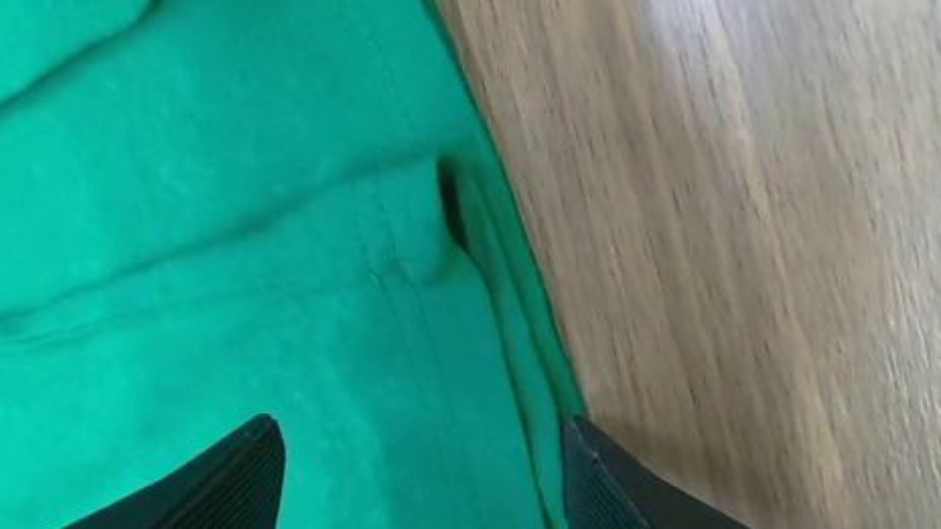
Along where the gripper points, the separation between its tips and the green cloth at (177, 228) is 5.8 cm.
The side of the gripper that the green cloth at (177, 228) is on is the left.
